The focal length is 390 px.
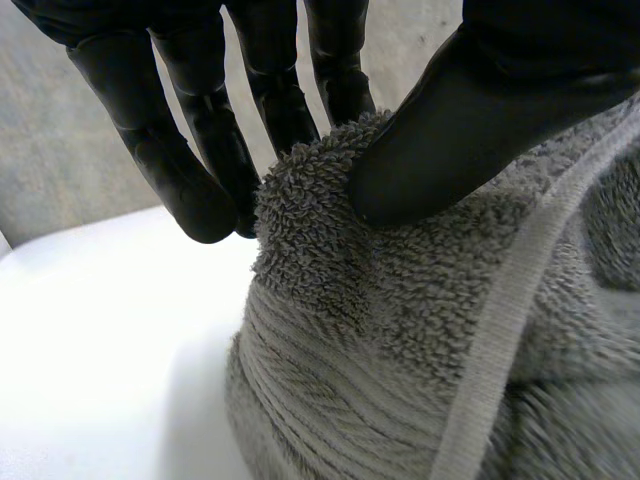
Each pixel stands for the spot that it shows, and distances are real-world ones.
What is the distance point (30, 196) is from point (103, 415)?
0.465m

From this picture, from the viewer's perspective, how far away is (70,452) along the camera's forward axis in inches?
8.15

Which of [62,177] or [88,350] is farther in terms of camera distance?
[62,177]

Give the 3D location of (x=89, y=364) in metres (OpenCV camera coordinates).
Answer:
(-0.163, 0.086, 0.275)

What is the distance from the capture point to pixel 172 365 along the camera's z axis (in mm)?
260

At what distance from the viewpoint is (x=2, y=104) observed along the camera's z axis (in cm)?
50.4

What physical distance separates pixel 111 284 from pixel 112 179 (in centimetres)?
24.8

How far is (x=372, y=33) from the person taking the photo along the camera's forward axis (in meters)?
0.573

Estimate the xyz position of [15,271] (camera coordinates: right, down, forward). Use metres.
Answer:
(-0.369, 0.034, 0.470)

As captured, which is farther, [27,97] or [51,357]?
[27,97]

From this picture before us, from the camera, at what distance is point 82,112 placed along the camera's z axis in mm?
528

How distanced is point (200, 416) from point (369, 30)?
556mm

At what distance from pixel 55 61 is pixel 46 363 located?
0.411m

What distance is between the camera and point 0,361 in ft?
0.955

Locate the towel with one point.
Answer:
[330, 241]

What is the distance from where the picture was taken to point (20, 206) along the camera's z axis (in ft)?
1.825

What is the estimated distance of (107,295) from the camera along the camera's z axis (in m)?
0.366

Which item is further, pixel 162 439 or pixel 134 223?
pixel 134 223
